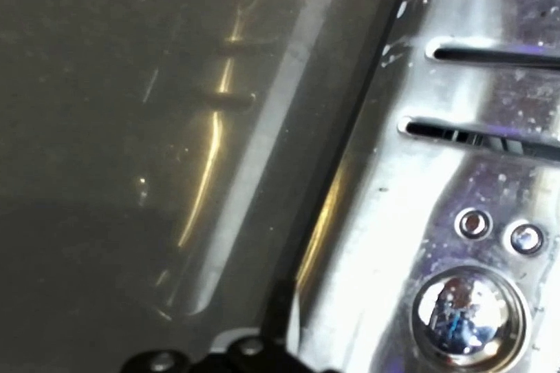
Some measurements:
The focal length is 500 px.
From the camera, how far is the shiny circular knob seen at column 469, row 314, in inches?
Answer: 6.9 in
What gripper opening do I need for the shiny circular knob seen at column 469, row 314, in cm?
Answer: 3.9 cm
